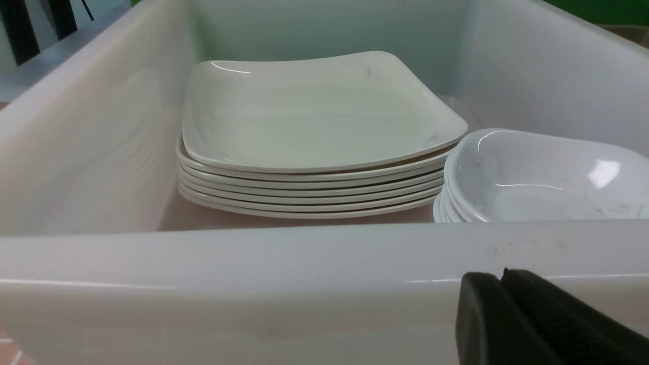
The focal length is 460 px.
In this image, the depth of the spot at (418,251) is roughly 14.2 centimeters.
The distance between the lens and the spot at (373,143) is 39.5 centimeters.
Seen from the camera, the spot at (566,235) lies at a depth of 14.7 centimeters.
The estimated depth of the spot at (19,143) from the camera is 21.9 centimeters.
